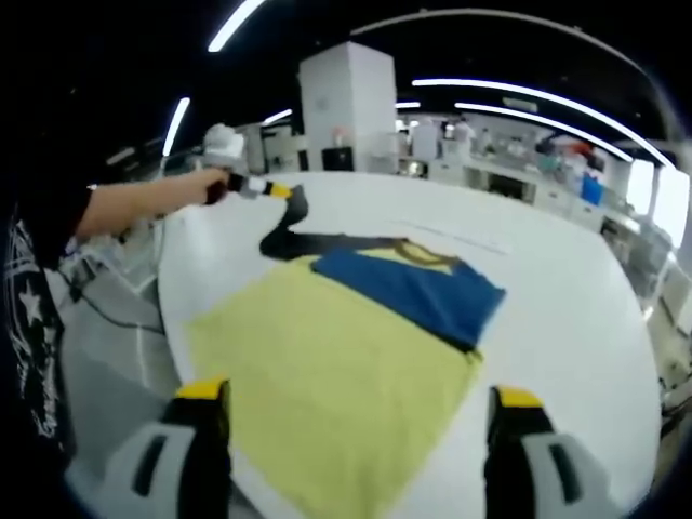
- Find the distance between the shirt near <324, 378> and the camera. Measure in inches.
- Around 8.9 in.
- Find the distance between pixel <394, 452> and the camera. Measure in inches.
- Around 6.0 in.
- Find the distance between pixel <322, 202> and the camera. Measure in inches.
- Around 30.5 in.
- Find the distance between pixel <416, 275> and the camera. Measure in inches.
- Around 14.2 in.
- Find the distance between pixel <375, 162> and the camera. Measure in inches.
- Around 107.9 in.
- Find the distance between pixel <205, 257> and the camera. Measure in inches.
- Around 19.5 in.
